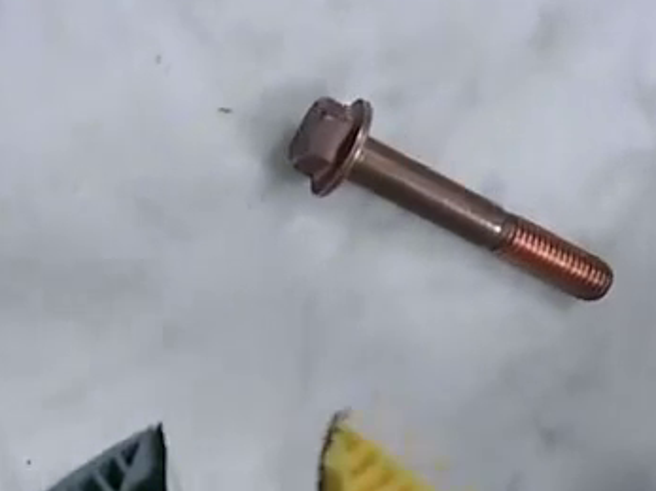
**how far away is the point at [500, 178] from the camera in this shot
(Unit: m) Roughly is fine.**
Around 0.20 metres.

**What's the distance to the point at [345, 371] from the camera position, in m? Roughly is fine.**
Around 0.19 metres.

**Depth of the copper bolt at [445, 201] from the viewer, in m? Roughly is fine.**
Around 0.19 metres.

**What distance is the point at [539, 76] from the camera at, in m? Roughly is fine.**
Around 0.20 metres.

